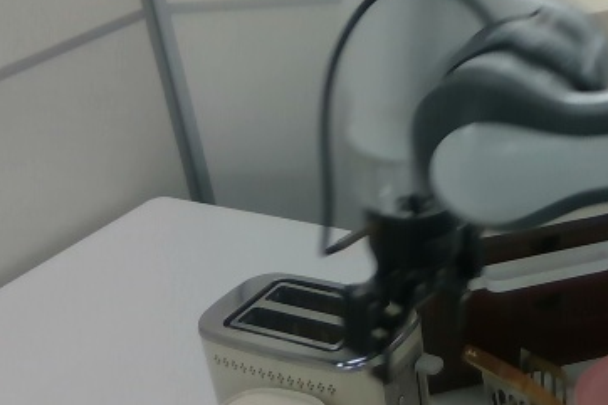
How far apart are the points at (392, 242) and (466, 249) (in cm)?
11.5
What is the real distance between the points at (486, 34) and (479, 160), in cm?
11.0
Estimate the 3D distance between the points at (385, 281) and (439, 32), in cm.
21.3
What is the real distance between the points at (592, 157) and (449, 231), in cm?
20.9
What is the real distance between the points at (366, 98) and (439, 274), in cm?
18.0
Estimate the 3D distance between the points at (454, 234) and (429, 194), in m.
0.057
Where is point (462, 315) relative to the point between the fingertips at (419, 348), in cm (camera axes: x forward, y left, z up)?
1.0, -3.8, 2.9
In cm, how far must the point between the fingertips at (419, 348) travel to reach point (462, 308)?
5.1
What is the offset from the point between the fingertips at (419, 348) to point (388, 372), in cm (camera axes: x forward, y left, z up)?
-4.3, 2.3, -1.8
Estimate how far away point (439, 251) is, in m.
0.766
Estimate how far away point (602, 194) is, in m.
0.588
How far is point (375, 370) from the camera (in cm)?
83.2
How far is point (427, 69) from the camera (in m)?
0.657
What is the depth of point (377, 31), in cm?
64.6
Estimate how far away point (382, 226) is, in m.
0.759
